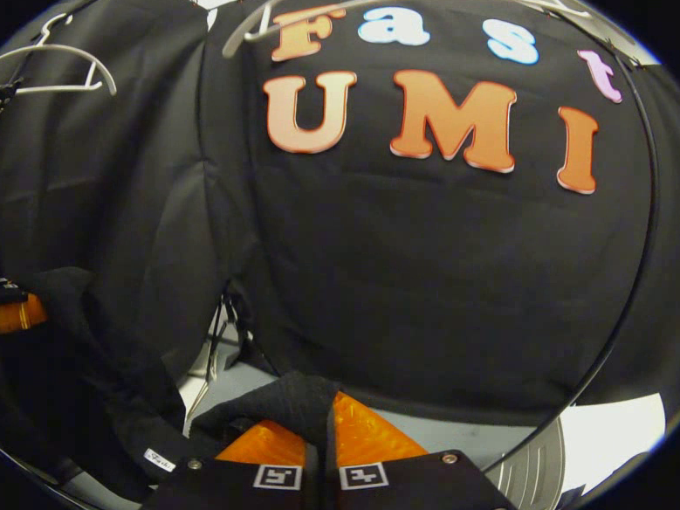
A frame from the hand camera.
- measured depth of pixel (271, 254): 105.1 cm.
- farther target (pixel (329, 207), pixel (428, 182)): Pixel (329, 207).
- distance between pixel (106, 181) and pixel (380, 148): 103.1 cm.
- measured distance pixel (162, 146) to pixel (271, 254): 62.9 cm.
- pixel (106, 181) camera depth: 77.1 cm.
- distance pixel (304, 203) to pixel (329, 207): 9.2 cm.
